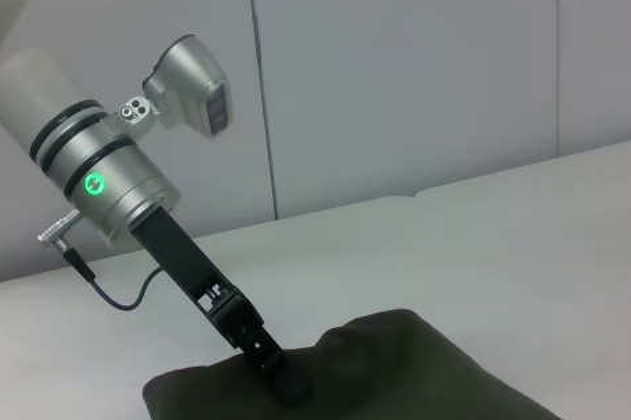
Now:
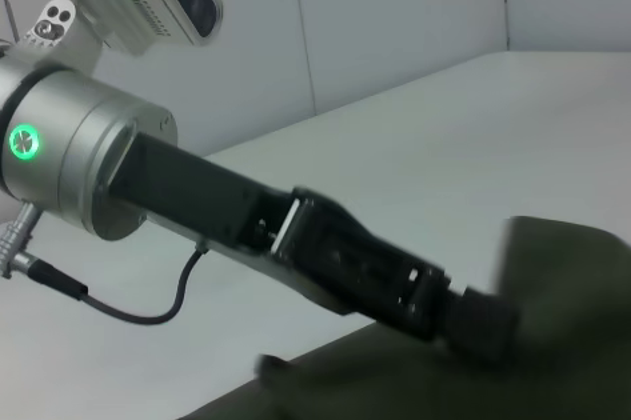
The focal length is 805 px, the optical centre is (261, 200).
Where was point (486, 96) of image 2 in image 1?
out of view
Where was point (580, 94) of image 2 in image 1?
out of view
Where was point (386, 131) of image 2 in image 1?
out of view
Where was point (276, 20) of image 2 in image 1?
[528, 49]
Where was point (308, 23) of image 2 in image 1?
[564, 54]
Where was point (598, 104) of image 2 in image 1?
out of view
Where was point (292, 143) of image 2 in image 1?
[527, 185]
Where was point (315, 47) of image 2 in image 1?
[568, 81]
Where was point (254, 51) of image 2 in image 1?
[497, 80]
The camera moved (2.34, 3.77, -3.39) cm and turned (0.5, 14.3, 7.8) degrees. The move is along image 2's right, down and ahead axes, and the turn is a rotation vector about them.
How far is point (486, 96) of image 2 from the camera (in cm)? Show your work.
Match in image 1: out of view, so can't triangulate
Estimated depth ≈ 104.4 cm
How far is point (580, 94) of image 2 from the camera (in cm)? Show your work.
Match in image 1: out of view, so can't triangulate
Estimated depth ≈ 97.0 cm
